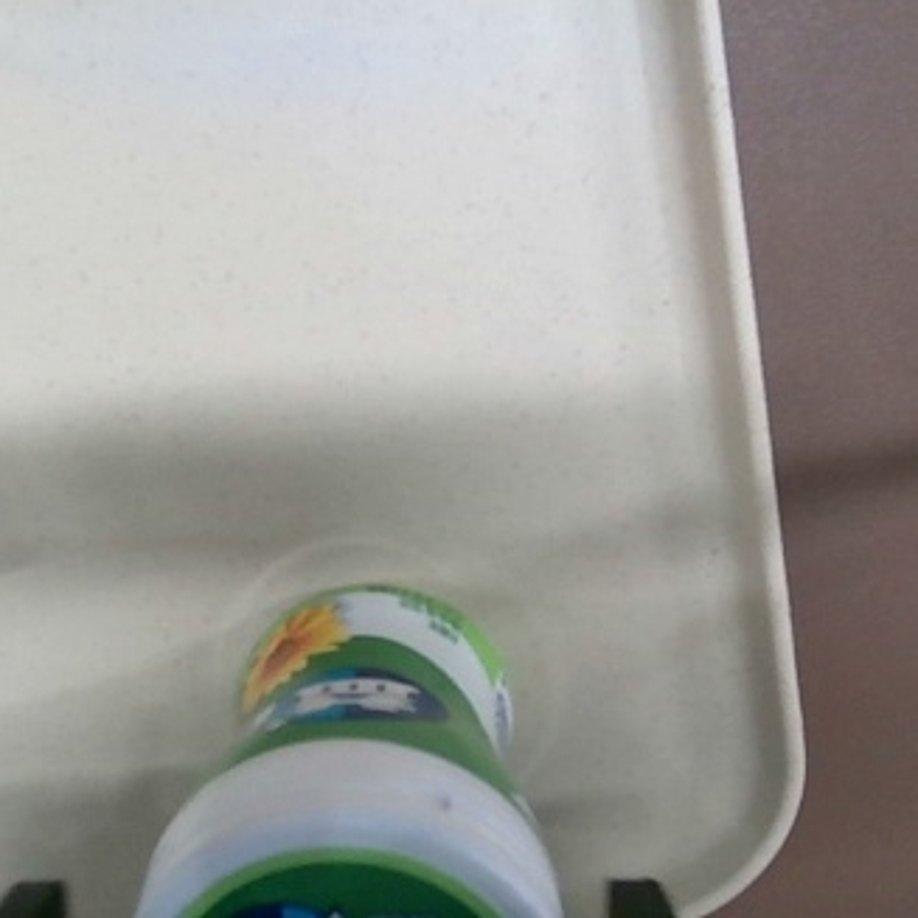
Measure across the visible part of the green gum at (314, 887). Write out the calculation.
True span ~ 4.7 cm
Endpoints: (144, 887), (557, 887)
Apparent span = 557 - 144 = 413 px
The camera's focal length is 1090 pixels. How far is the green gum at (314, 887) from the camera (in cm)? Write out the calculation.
Depth = focal length * true span / apparent span = 1090 * 4.7 / 413 = 12.4 cm
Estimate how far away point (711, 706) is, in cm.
20.4
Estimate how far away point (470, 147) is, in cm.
17.7
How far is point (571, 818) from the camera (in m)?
0.211
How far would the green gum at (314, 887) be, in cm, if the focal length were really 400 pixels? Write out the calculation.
Depth = focal length * true span / apparent span = 400 * 4.7 / 413 = 4.6 cm
